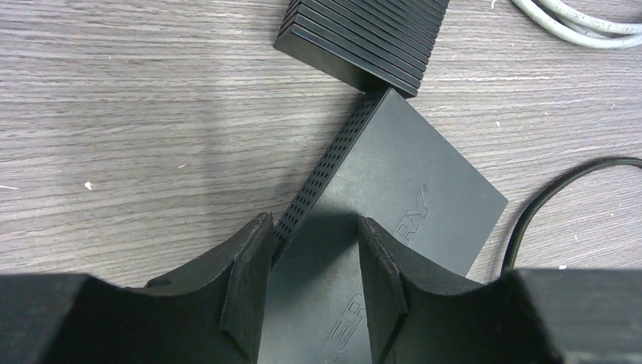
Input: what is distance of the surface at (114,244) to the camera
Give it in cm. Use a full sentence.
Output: The surface at (114,244) lies at roughly 13.8 centimeters from the camera.
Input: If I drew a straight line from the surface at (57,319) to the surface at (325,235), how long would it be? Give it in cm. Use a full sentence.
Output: In the real scene, the surface at (57,319) and the surface at (325,235) are separated by 11.7 centimeters, point to point.
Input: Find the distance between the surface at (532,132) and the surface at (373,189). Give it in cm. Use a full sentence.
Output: The segment joining the surface at (532,132) and the surface at (373,189) has a length of 14.2 centimeters.
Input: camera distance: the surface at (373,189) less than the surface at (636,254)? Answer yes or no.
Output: Yes
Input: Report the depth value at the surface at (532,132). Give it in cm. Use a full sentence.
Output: The distance from the camera to the surface at (532,132) is 21.9 centimeters.
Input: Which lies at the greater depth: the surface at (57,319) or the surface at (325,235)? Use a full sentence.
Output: Of the pair the surface at (57,319) and the surface at (325,235), the one farther out is the surface at (325,235).
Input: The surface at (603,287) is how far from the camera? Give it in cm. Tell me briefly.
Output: The depth of the surface at (603,287) is 3.3 centimeters.
